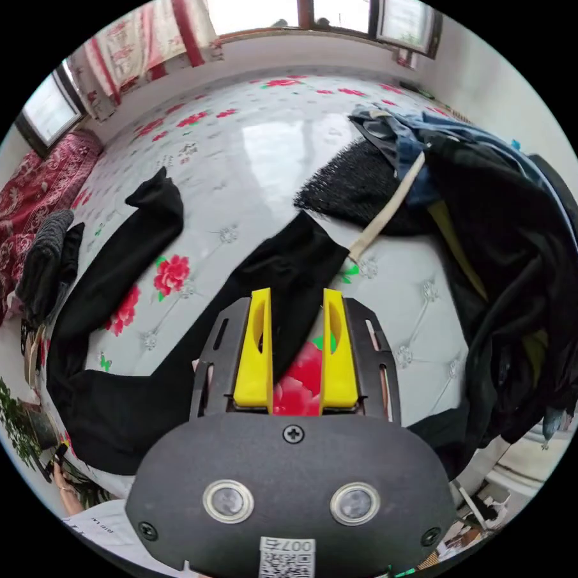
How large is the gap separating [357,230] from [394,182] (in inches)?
6.53

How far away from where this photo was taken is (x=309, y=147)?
385mm

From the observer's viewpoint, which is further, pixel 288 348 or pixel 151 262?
pixel 151 262

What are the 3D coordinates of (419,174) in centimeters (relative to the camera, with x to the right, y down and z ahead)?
(24.8, -22.1, 24.7)

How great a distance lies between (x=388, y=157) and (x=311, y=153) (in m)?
0.20

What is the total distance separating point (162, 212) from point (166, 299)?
194 mm

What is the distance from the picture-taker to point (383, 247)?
29.2 cm

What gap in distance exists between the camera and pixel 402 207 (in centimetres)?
27.8

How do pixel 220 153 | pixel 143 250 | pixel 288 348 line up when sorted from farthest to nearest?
1. pixel 220 153
2. pixel 143 250
3. pixel 288 348

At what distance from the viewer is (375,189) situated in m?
0.30

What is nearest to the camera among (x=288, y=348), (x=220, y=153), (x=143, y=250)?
(x=288, y=348)

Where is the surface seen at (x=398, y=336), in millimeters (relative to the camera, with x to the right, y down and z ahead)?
(173, 74, 246)

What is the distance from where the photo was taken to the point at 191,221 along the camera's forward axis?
33.7 centimetres

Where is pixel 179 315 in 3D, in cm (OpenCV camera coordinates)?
(-19.3, 4.6, 28.0)

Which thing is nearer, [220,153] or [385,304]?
[385,304]

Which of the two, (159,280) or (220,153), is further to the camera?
(220,153)

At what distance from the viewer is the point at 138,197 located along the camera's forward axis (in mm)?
295

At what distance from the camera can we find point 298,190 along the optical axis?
0.34m

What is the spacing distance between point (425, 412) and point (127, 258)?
67.8cm

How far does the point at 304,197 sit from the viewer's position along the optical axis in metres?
0.32

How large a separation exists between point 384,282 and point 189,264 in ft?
1.15

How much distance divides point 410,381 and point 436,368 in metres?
0.06

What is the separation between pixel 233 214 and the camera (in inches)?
13.06
